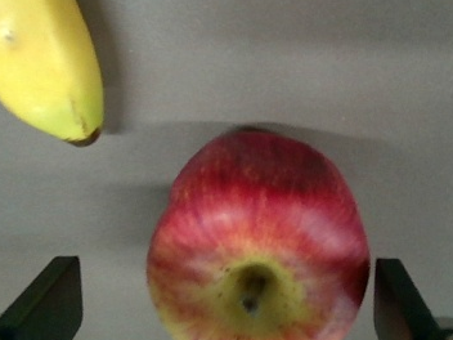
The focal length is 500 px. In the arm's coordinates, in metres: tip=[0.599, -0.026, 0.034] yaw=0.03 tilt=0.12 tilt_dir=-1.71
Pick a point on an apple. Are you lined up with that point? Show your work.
Apple: at (259, 258)
Spot straight below the gripper: (227, 285)
Error right in the image ≈ 0.012 m
Error up in the image ≈ 0.024 m
Image right, in the arm's axes = (cos(yaw), sin(yaw)) = (cos(0.03), sin(0.03)) = (1.000, 0.030)
Image up, in the arm's axes = (-sin(yaw), cos(yaw)) = (-0.030, 1.000)
Move = error right × image right + error up × image up = 0.012 × (1.000, 0.030) + 0.024 × (-0.030, 1.000) = (0.011, 0.024) m
New position = tip + move = (0.599, -0.026) + (0.011, 0.024) = (0.610, -0.002) m
Distance to move = √(0.011² + 0.024²) = 0.026 m
Lined up (within 0.02 m)? 0.026 ≥ 0.02, so no
